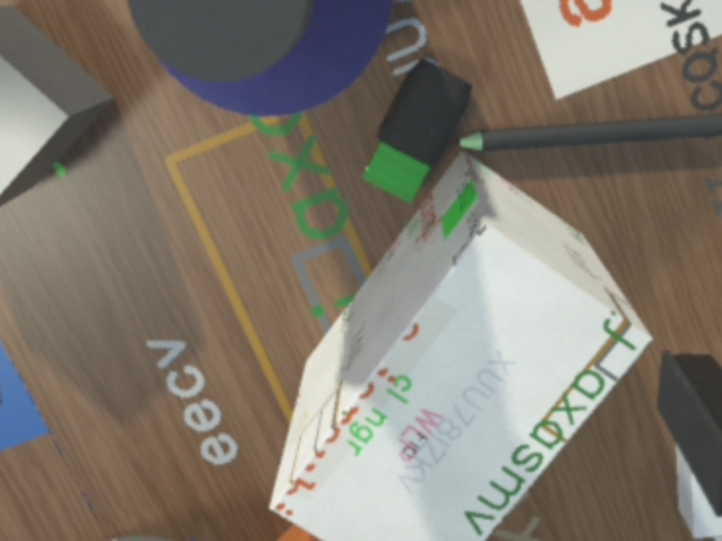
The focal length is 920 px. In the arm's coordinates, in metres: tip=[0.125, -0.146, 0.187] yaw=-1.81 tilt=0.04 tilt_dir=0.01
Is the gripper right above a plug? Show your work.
Plug: at (418, 128)
Spot straight below the gripper: (371, 151)
Offset right in the picture ≈ 0.016 m
Offset up in the picture ≈ 0.011 m
Picture right, in the arm's axes = (cos(yaw), sin(yaw)) = (cos(-1.81), sin(-1.81)) = (-0.237, -0.972)
Picture up, in the arm's axes = (-sin(yaw), cos(yaw)) = (0.972, -0.237)
Move = offset right × picture right + offset up × picture up = 0.016 × (-0.237, -0.972) + 0.011 × (0.972, -0.237) = (0.007, -0.018) m
Goal = tip + move = (0.125, -0.146) + (0.007, -0.018) = (0.132, -0.164) m
Length of the move = √(0.007² + (-0.018)²) = 0.019 m
Lined up (within 0.02 m)? 0.019 < 0.02, so yes
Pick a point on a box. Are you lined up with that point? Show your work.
Box: at (453, 380)
Spot straight below the gripper: (371, 151)
Offset right in the picture ≈ 0.025 m
Offset up in the picture ≈ -0.041 m
Picture right, in the arm's axes = (cos(yaw), sin(yaw)) = (cos(-1.81), sin(-1.81)) = (-0.237, -0.972)
Picture up, in the arm's axes = (-sin(yaw), cos(yaw)) = (0.972, -0.237)
Move = offset right × picture right + offset up × picture up = 0.025 × (-0.237, -0.972) + (-0.041) × (0.972, -0.237) = (-0.046, -0.015) m
Goal = tip + move = (0.125, -0.146) + (-0.046, -0.015) = (0.079, -0.161) m
Length of the move = √((-0.046)² + (-0.015)²) = 0.048 m
Lined up (within 0.02 m)? 0.048 ≥ 0.02, so no
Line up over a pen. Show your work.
Pen: at (679, 126)
Spot straight below the gripper: (371, 151)
Offset right in the picture ≈ 0.105 m
Offset up in the picture ≈ 0.011 m
Picture right, in the arm's axes = (cos(yaw), sin(yaw)) = (cos(-1.81), sin(-1.81)) = (-0.237, -0.972)
Picture up, in the arm's axes = (-sin(yaw), cos(yaw)) = (0.972, -0.237)
Move = offset right × picture right + offset up × picture up = 0.105 × (-0.237, -0.972) + 0.011 × (0.972, -0.237) = (-0.014, -0.105) m
Goal = tip + move = (0.125, -0.146) + (-0.014, -0.105) = (0.111, -0.251) m
Length of the move = √((-0.014)² + (-0.105)²) = 0.106 m
Lined up before moving (within 0.02 m)? 0.106 ≥ 0.02, so no
